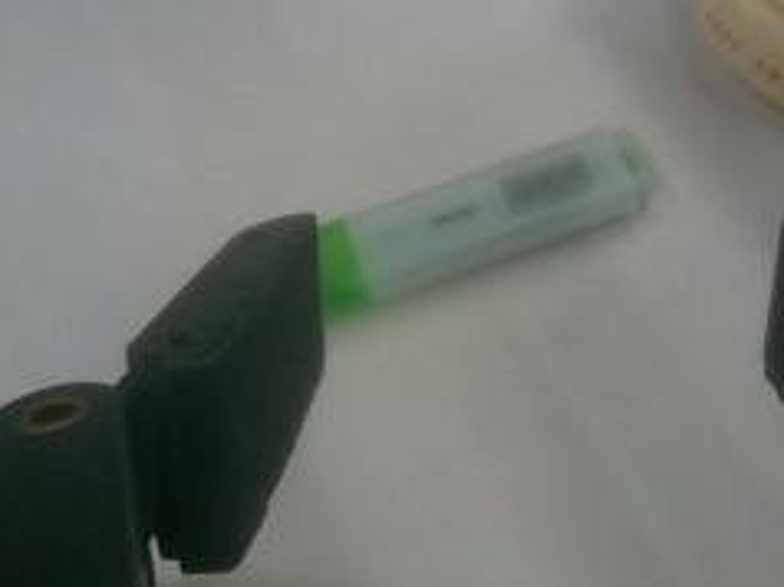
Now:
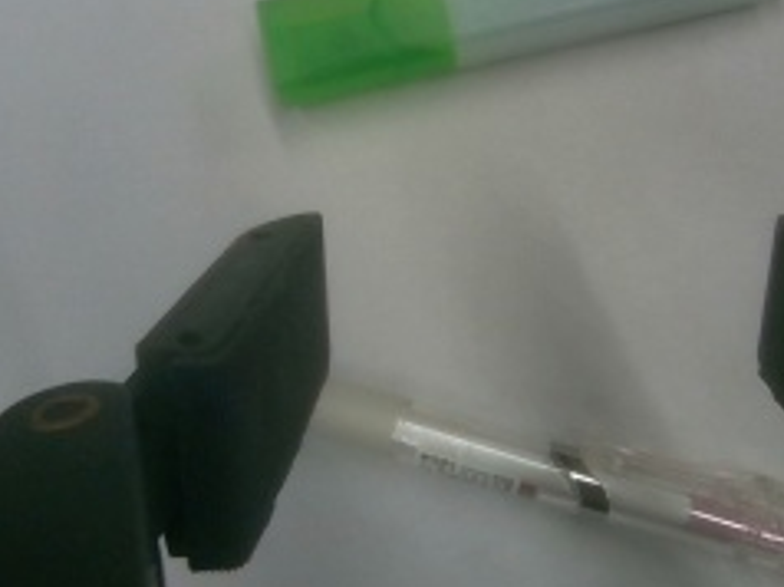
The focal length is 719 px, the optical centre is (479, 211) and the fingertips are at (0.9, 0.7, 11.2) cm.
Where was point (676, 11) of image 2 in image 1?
[555, 233]
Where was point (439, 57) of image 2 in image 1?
[358, 297]
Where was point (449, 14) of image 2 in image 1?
[361, 263]
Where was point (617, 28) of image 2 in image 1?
[507, 253]
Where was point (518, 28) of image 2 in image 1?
[420, 266]
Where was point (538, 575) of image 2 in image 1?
out of view
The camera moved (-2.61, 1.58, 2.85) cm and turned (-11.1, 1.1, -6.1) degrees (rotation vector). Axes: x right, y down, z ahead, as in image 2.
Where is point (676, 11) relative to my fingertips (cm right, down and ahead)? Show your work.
In image 1: (555, 233)
Lens distortion: small
With the camera's turn undone = (555, 233) rotated by (11.1, -1.1, 6.1) degrees = (547, 100)
Shift in x = 547 − 676 = -129 px
Pixels from centre = 547 − 479 = 68 px
Depth = (focal length × move right − pixels from centre × move ahead) / shift = (719 × (-2.61) − 68 × 2.85) / (-129) = (-1876.59 − 193.8) / (-129) = -2070.39 / (-129) = 16.0 cm
Right of the camera = (x − centre x) × depth / focal length = (676 − 479) × 16.0 / 719 = 4.4 cm
Down from the camera = (y − centre y) × depth / focal length = (11 − 211) × 16.0 / 719 = -4.5 cm
Offset = (right, down, depth) − fingertips = (4.4, -4.5, 16.0) − (0.9, 0.7, 11.2) = (3.5, -5.2, 4.8) cm
Is that point where the fingertips would close? no
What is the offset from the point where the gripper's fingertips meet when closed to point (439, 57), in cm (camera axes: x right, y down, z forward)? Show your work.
In image 1: (358, 297)
Lens distortion: small
With the camera's turn undone = (358, 297) rotated by (11.1, -1.1, 6.1) degrees = (343, 143)
Shift in x = 343 − 439 = -96 px
Pixels from centre = 343 − 479 = -136 px
Depth = (focal length × move right − pixels from centre × move ahead) / shift = (719 × (-2.61) − (-136) × 2.85) / (-96) = (-1876.59 − (-387.6)) / (-96) = -1488.99 / (-96) = 15.5 cm
Right of the camera = (x − centre x) × depth / focal length = (439 − 479) × 15.5 / 719 = -0.9 cm
Down from the camera = (y − centre y) × depth / focal length = (57 − 211) × 15.5 / 719 = -3.3 cm
Offset = (right, down, depth) − fingertips = (-0.9, -3.3, 15.5) − (0.9, 0.7, 11.2) = (-1.8, -4.0, 4.3) cm
Is that point where the fingertips would close? no
